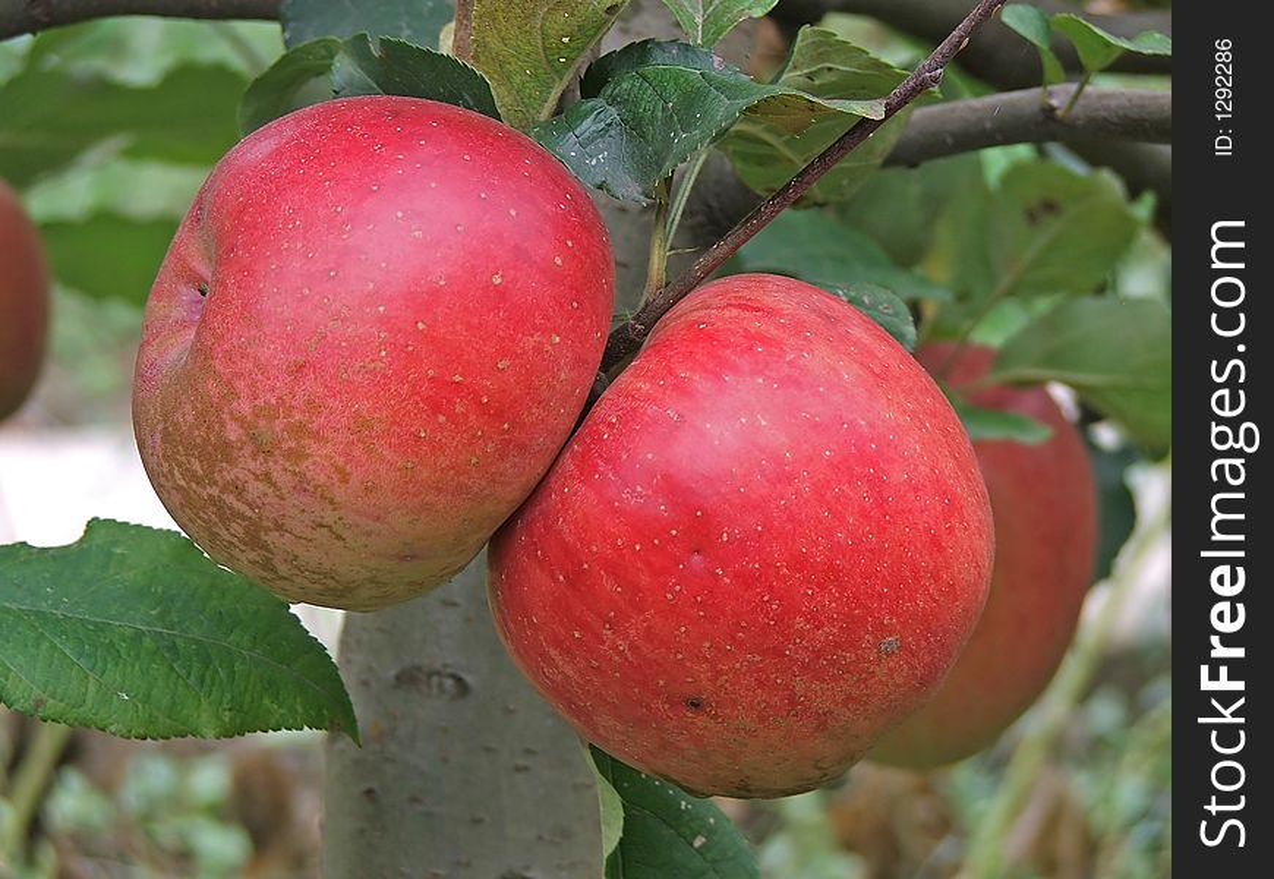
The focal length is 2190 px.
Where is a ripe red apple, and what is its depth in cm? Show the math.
Position in the image: (749, 547)
Opposite edges: (617, 753), (885, 336)
Size in the image = √((885 − 617)² + (753 − 336)²) = 496 px
True size ≈ 7.9 cm
Distance from the camera = focal length × true size / size in the image = 2190 × 7.9 / 496 = 34.9 cm
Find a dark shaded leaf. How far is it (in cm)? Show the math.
Position in the image: (362, 78)
Opposite edges: (254, 81), (479, 75)
Size in the image = √((479 − 254)² + (81 − 75)²) = 225 px
True size ≈ 4.0 cm
Distance from the camera = focal length × true size / size in the image = 2190 × 4.0 / 225 = 38.9 cm
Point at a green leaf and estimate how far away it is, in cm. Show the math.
Position in the image: (668, 113)
Opposite edges: (536, 136), (876, 101)
Size in the image = √((876 − 536)² + (136 − 101)²) = 342 px
True size ≈ 5.6 cm
Distance from the camera = focal length × true size / size in the image = 2190 × 5.6 / 342 = 35.9 cm
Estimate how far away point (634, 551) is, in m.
0.344
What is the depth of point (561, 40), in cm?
37.5
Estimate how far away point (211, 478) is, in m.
0.345
